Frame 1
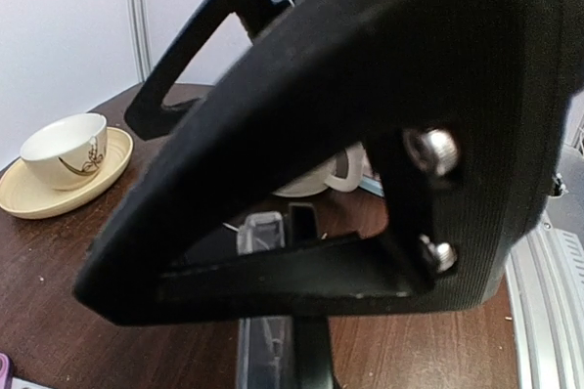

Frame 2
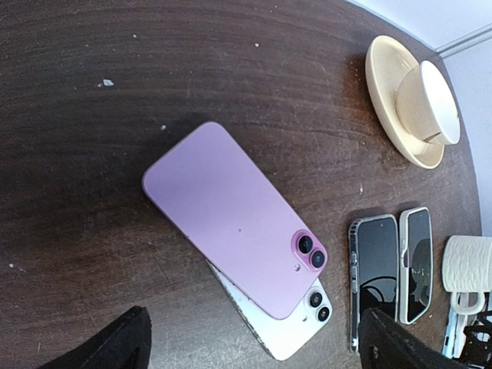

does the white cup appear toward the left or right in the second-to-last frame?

left

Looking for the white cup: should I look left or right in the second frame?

right

